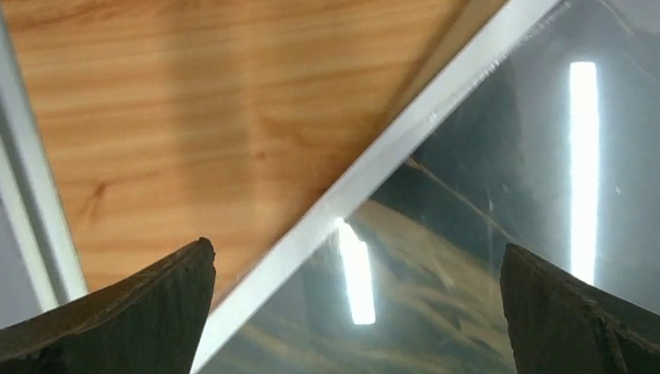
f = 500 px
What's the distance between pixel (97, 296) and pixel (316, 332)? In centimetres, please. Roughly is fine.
It comes to 13 centimetres.
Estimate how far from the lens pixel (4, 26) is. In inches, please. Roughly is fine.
7 inches or so.
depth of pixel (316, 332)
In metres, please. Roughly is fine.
Roughly 0.22 metres from the viewpoint.
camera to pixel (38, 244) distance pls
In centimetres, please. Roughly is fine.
Maybe 22 centimetres.
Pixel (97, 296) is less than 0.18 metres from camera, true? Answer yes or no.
yes
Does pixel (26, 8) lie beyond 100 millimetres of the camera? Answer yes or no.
yes
